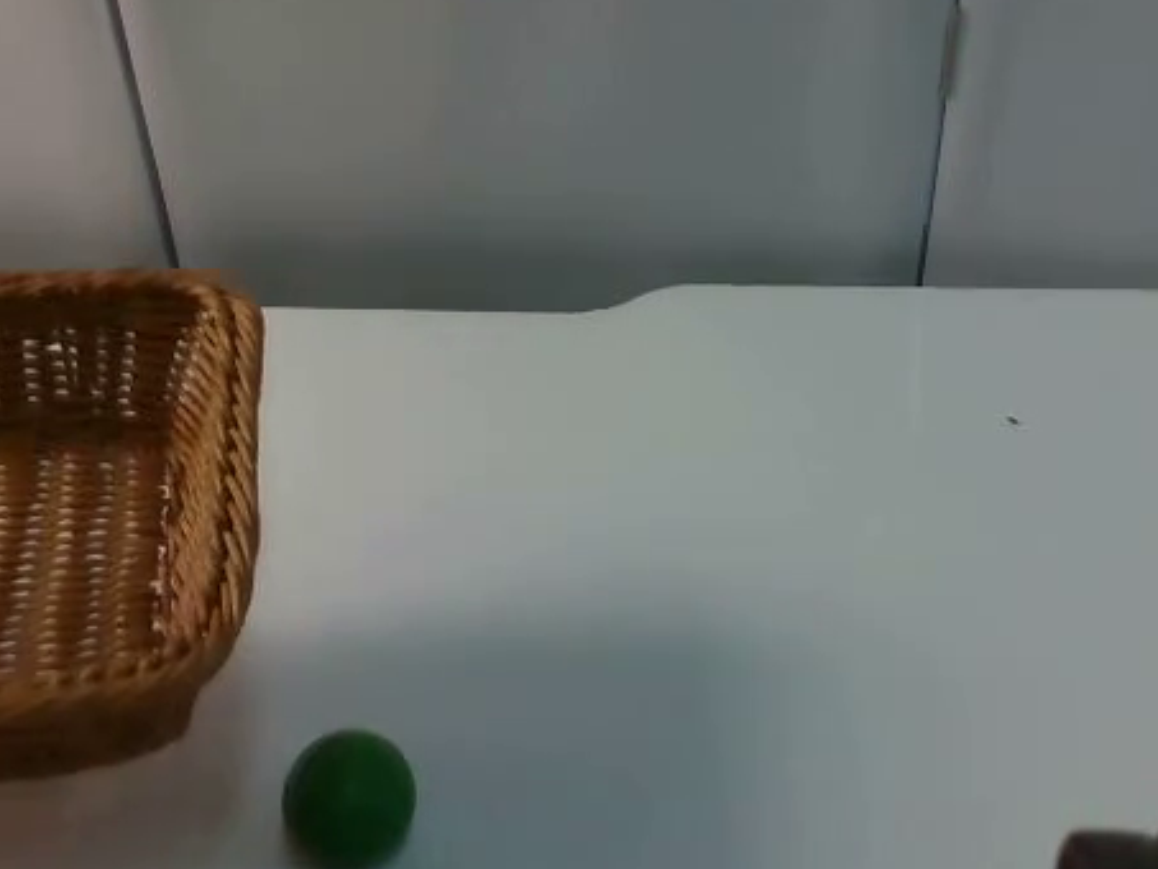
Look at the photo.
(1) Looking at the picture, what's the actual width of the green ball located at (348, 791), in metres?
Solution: 0.043 metres
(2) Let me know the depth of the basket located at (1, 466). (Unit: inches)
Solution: 23.9 inches
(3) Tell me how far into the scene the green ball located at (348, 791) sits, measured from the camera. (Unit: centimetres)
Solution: 50.1 centimetres
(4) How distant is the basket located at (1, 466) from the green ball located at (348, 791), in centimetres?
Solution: 21.2 centimetres
